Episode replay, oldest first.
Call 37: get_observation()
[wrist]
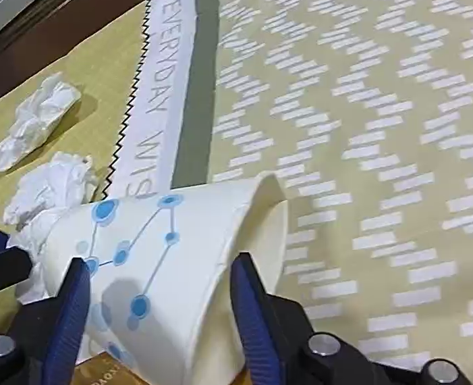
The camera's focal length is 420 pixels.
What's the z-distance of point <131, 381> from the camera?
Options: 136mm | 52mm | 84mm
136mm
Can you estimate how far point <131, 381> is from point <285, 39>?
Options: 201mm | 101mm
201mm
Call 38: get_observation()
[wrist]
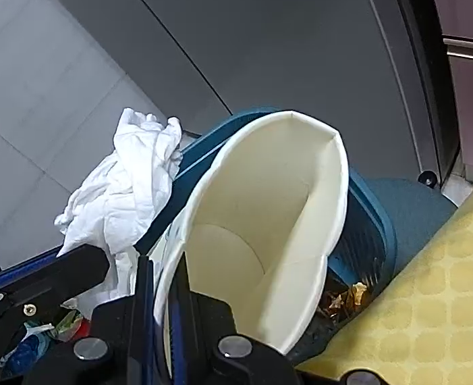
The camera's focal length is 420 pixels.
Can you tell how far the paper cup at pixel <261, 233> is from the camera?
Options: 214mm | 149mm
149mm
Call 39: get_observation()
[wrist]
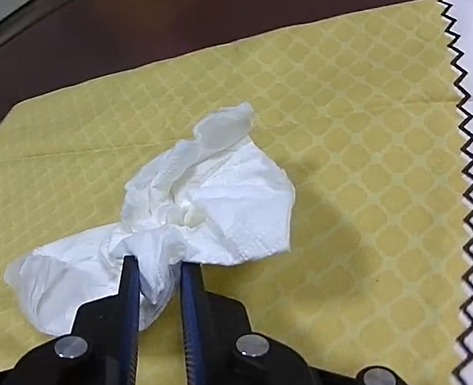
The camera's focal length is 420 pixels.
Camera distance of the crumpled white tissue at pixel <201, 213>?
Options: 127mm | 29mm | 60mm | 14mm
127mm
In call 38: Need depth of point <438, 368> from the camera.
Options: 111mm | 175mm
111mm
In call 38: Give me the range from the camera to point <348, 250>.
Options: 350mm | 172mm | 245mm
350mm
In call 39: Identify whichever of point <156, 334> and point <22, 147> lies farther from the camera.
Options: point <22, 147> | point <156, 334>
point <22, 147>
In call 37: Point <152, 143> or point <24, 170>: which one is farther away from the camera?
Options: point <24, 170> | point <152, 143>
point <24, 170>
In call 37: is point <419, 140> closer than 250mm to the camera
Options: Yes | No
Yes
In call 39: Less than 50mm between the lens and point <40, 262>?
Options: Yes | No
No
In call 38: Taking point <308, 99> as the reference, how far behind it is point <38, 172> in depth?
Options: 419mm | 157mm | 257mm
419mm
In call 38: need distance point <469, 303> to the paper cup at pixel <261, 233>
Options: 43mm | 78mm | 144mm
78mm
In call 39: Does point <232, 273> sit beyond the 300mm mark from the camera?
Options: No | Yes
No
